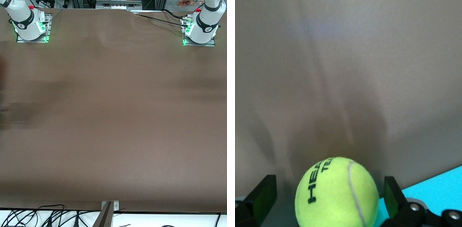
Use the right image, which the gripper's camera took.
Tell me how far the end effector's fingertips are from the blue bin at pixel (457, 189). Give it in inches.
4.5 inches.
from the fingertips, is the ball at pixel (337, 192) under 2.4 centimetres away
No.
